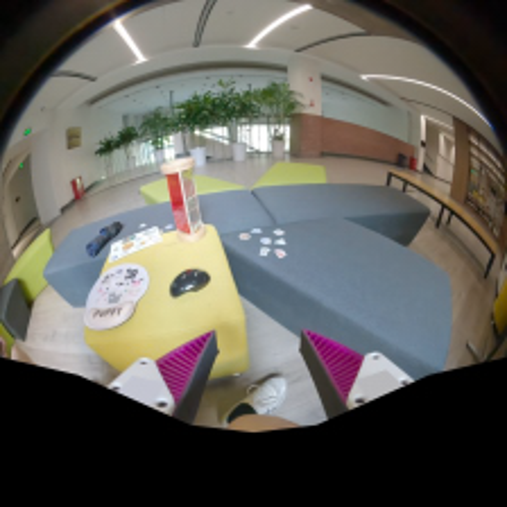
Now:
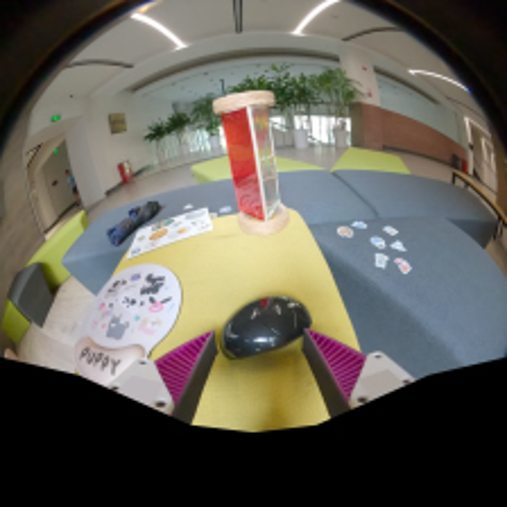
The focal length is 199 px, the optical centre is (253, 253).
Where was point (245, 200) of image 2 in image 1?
[180, 221]
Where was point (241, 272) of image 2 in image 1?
[178, 262]
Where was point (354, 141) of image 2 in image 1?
[292, 150]
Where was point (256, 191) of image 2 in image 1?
[185, 217]
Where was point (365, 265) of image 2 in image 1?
[253, 255]
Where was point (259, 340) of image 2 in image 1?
[186, 287]
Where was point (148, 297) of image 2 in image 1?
[130, 280]
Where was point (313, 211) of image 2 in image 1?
[227, 224]
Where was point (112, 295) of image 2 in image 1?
[106, 283]
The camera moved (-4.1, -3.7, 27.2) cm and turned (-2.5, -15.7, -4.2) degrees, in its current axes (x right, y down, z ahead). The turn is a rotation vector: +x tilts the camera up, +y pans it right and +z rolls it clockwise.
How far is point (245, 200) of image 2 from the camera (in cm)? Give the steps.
Match in image 1: (180, 221)
Lens distortion: small
With the camera's turn undone = (180, 221) rotated by (2.5, 15.7, 4.2) degrees = (240, 211)
Disparity in y = 211 - 200 = 11 px
Pixels from centre = 211 - 253 = -42 px
Depth = (focal length · move down - pixels from centre · move ahead) / disparity = (199 · (-3.7) - (-42) · 27.2) / 11 = (-736.3 - (-1142.4)) / 11 = 406.1 / 11 = 36.9 cm
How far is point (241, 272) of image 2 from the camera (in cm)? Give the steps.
Match in image 1: (178, 262)
Lens distortion: small
With the camera's turn undone = (178, 262) rotated by (2.5, 15.7, 4.2) degrees = (236, 250)
Disparity in y = 250 - 272 = -22 px
Pixels from centre = 250 - 253 = -3 px
Depth = (focal length · move down - pixels from centre · move ahead) / disparity = (199 · (-3.7) - (-3) · 27.2) / (-22) = (-736.3 - (-81.6)) / (-22) = -654.7 / (-22) = 29.8 cm
